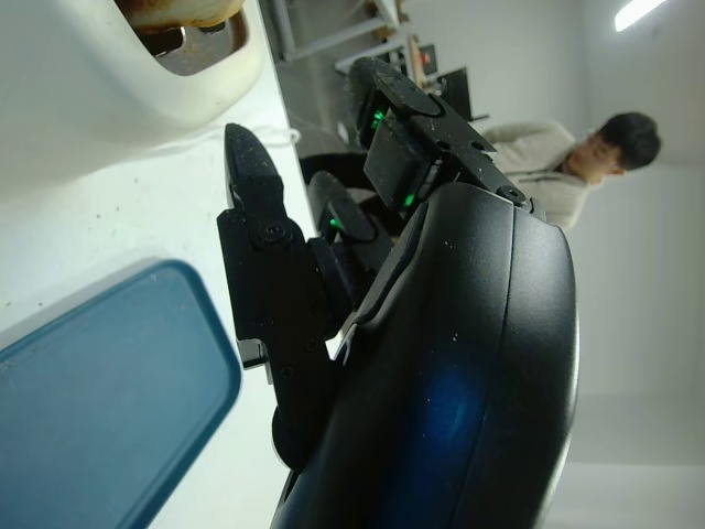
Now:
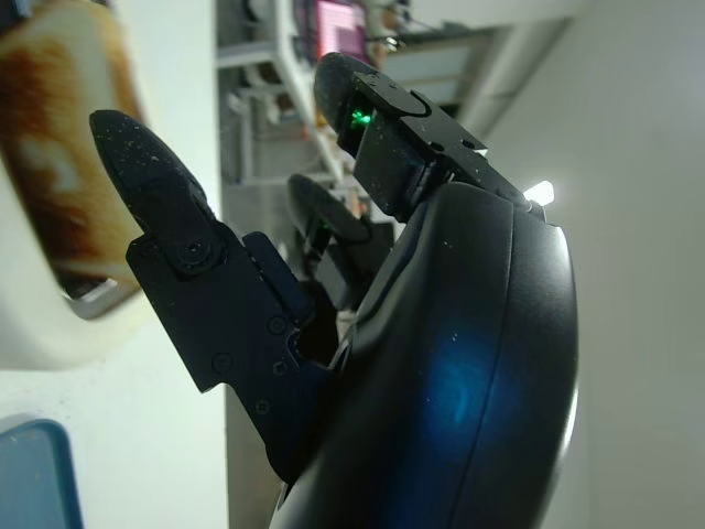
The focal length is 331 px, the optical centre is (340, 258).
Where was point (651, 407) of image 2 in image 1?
out of view
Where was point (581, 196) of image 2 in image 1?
out of view
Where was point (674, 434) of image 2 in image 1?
out of view
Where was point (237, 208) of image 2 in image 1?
[288, 91]
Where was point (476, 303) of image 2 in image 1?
on the gripper
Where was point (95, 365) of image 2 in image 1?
[202, 217]
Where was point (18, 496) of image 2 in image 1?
[171, 324]
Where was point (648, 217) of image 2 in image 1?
out of view
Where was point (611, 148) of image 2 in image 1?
out of view
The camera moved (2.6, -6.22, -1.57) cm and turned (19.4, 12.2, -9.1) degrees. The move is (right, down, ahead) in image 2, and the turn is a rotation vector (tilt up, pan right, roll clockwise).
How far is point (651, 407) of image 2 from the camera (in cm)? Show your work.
Match in image 1: out of view, so can't triangulate
Depth by eye ≈ 232.6 cm
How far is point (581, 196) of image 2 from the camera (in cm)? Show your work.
Match in image 1: out of view, so can't triangulate
Depth by eye ≈ 304.3 cm
